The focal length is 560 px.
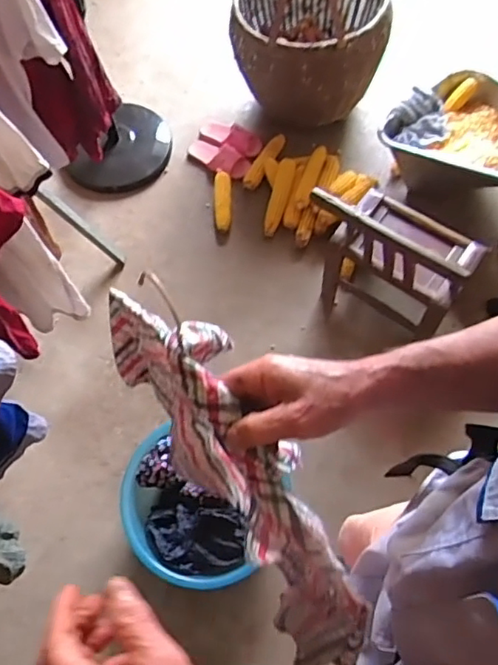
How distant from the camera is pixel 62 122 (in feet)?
3.359

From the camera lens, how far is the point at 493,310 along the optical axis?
5.142 ft

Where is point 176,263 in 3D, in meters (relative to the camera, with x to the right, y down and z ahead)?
(-0.216, -0.206, 1.690)

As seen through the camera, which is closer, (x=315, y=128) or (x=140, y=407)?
(x=140, y=407)

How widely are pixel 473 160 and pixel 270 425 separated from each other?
1.440m

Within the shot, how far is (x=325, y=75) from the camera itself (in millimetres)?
1617

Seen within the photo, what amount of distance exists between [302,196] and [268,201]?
0.147 m

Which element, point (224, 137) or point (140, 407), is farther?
point (224, 137)

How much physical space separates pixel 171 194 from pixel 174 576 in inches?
45.79

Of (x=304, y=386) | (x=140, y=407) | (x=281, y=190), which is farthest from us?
(x=281, y=190)

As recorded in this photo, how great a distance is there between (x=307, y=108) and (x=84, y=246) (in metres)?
0.822

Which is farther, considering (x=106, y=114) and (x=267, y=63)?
(x=267, y=63)

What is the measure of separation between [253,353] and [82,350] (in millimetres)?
507

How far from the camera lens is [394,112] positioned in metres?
1.628

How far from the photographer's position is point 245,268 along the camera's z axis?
67.86 inches

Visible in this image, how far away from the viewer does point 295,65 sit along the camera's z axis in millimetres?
1615

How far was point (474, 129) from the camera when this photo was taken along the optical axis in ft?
5.401

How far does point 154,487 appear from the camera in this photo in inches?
53.73

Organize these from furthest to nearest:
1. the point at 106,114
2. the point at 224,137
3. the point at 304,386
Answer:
the point at 224,137
the point at 106,114
the point at 304,386

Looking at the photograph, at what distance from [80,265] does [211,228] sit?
440 millimetres

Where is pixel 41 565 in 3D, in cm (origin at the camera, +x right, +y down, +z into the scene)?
(-51.8, 58.2, 141.8)

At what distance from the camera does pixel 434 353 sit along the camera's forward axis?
451 millimetres

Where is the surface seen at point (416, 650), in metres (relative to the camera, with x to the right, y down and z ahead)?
(0.121, 0.229, 0.408)
